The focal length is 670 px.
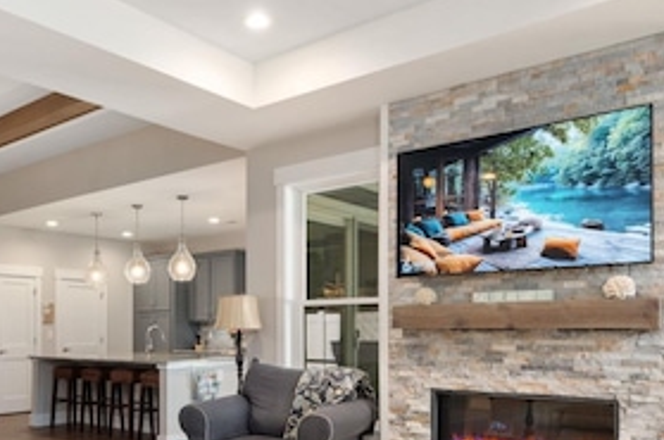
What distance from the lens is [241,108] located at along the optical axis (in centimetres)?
477

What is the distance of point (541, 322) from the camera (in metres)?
3.91

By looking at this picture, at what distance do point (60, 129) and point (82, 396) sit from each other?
10.6 feet

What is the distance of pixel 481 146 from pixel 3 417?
7627mm

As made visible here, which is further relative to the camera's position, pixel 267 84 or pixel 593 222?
pixel 267 84

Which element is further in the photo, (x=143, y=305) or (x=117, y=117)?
(x=143, y=305)

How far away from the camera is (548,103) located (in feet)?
13.8

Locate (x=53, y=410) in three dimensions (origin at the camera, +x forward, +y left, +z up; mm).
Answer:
(7785, 3505, -2380)

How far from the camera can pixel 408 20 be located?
416 cm

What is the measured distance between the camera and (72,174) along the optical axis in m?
7.75

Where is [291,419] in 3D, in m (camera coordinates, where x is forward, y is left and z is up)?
(4.36, 0.28, -1.36)

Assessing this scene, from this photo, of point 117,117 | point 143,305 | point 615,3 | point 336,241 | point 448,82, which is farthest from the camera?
point 143,305

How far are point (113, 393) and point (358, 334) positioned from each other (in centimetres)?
385

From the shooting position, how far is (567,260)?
3.96m

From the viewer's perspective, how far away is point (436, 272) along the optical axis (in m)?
4.39

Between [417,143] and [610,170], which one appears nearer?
[610,170]

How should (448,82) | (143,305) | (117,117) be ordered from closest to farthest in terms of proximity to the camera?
(448,82)
(117,117)
(143,305)

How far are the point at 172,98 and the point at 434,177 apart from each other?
181 centimetres

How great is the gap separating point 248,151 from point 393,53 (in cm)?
202

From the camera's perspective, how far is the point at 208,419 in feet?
13.4

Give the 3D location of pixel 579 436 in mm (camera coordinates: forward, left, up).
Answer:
(3936, -1438, -1287)

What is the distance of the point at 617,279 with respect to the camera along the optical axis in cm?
380

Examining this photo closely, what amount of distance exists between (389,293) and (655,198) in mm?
1677
